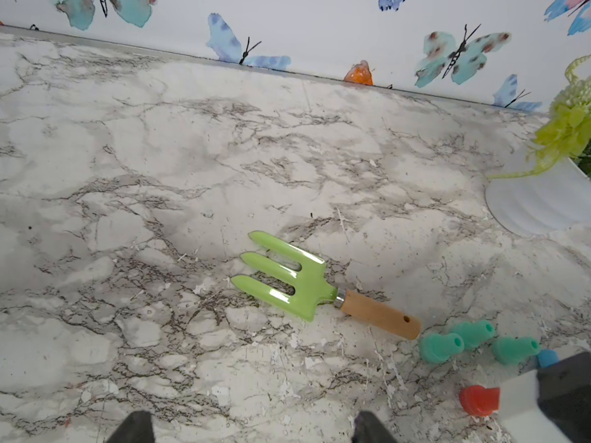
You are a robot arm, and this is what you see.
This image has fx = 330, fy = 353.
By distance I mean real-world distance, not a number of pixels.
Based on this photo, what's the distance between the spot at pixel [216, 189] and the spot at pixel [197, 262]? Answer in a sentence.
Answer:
Going straight from the spot at pixel [216, 189] to the spot at pixel [197, 262] covers 3.4 in.
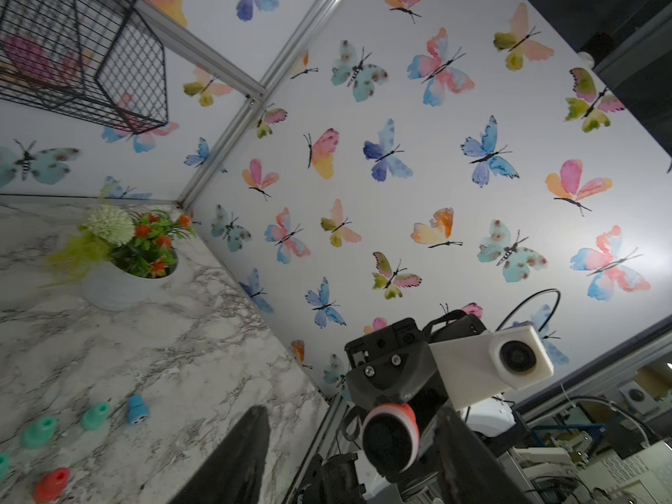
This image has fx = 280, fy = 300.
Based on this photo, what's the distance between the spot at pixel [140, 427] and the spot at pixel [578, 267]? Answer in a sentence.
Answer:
Going straight from the spot at pixel [140, 427] to the spot at pixel [578, 267] covers 35.2 in.
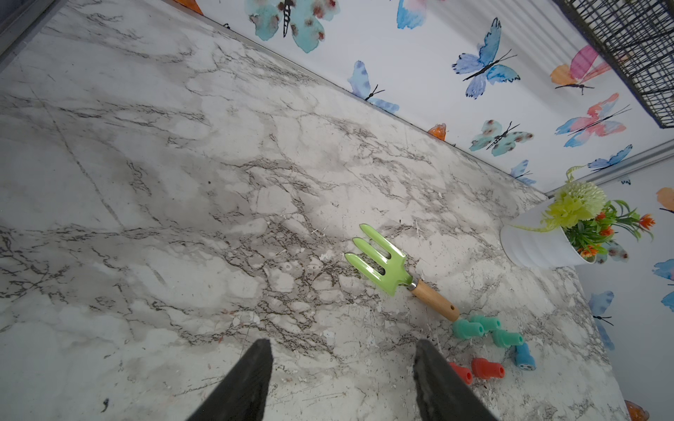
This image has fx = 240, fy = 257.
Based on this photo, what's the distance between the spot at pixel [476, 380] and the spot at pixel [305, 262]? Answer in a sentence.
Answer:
Going straight from the spot at pixel [476, 380] to the spot at pixel [305, 262] covers 12.4 in.
